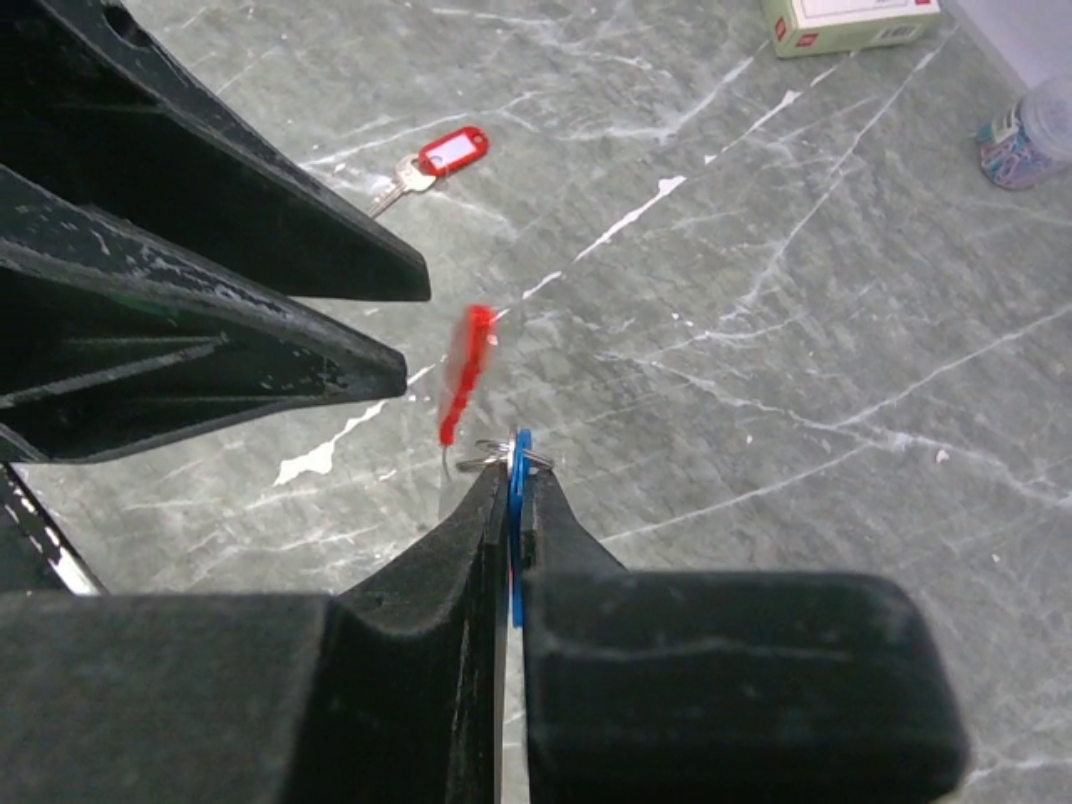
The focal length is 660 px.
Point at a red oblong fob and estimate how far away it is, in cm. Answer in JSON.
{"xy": [459, 149], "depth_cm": 42.2}
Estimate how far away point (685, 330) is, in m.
0.431
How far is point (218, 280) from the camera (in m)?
0.127
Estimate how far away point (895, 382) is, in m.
0.450
